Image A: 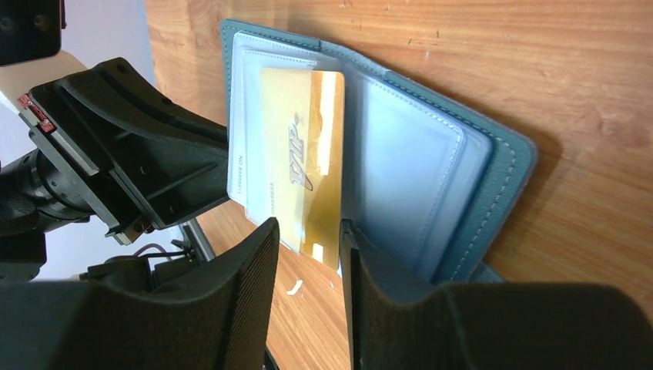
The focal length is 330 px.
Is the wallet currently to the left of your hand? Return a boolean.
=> false
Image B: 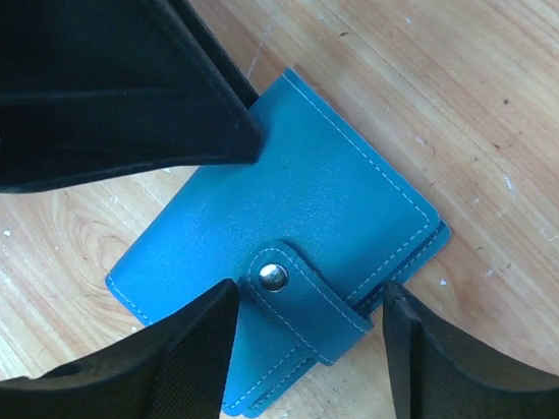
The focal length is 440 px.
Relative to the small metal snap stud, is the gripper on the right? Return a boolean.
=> true
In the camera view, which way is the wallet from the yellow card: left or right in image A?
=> right
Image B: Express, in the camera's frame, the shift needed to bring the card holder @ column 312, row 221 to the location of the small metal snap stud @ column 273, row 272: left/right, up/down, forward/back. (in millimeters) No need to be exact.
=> left 13 millimeters / down 17 millimeters / forward 2 millimeters
